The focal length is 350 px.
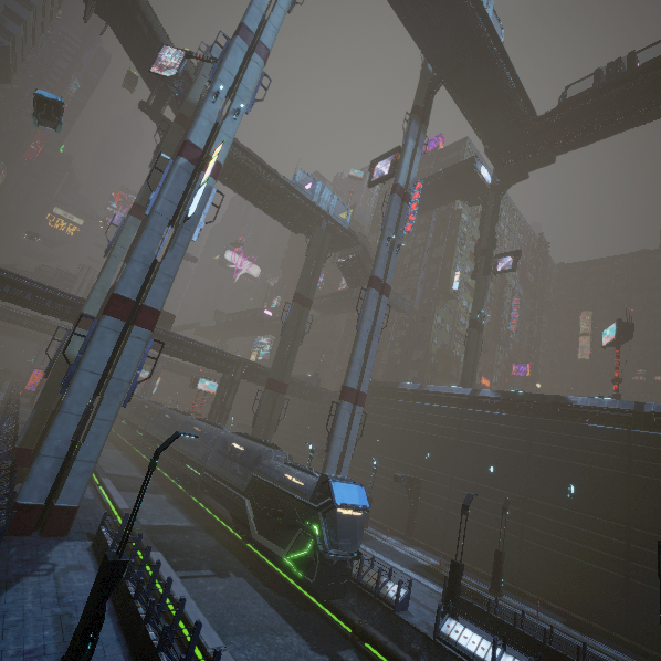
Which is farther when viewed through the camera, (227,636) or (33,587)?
(227,636)

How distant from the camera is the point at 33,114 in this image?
84.0ft

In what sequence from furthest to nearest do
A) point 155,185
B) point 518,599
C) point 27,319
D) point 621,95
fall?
point 27,319 → point 621,95 → point 155,185 → point 518,599

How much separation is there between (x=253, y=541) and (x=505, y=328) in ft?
197

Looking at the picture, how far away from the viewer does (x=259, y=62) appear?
2184 centimetres

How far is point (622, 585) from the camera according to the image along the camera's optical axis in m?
20.9

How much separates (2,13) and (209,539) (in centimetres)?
7284

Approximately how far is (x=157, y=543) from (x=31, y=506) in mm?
7274

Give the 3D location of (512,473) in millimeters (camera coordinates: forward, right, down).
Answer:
(27584, 14315, 11252)

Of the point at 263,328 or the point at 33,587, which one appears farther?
the point at 263,328

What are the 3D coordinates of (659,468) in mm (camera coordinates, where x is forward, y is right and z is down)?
(21593, 20393, 8526)

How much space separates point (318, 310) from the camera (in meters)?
61.3

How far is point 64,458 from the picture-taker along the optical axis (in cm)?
1526

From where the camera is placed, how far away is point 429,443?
1325 inches

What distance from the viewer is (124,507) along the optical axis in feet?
69.0

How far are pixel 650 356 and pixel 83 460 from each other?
92831 millimetres

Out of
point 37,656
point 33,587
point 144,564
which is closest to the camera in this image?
point 37,656

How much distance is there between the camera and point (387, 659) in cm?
1351

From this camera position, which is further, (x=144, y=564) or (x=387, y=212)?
(x=387, y=212)

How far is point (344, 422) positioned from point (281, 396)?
10651 mm

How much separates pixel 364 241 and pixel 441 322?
18.9m

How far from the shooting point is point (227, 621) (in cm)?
1380

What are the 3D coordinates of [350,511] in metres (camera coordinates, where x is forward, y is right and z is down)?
(17.30, 1.01, 8.84)
